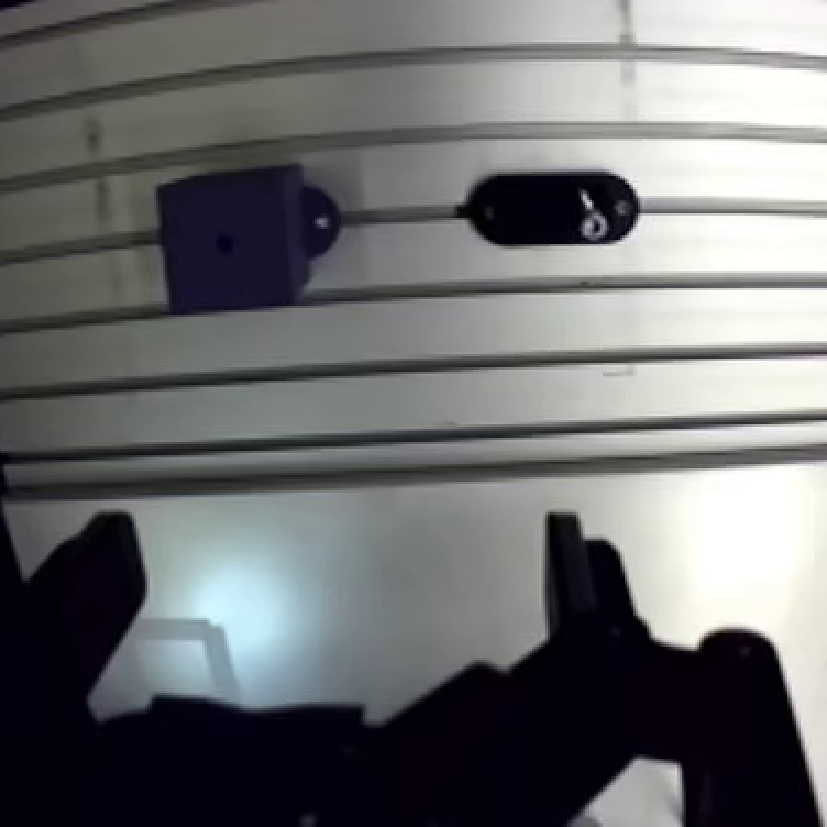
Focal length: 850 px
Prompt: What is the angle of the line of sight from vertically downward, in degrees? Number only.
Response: 18

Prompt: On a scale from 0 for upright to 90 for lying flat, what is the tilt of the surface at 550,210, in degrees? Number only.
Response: 78

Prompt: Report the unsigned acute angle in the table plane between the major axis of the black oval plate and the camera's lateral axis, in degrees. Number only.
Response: 3

